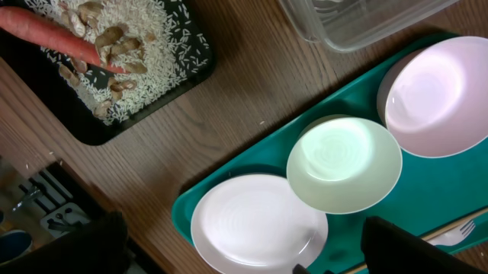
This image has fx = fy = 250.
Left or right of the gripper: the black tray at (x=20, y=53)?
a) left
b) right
a)
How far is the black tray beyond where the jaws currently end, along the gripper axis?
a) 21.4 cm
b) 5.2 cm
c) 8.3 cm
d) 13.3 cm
a)
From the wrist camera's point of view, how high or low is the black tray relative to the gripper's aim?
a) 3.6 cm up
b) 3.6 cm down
a)
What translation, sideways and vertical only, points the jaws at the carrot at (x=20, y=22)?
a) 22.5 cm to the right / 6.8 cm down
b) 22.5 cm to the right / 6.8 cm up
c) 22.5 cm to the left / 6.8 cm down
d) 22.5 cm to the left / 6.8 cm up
d)
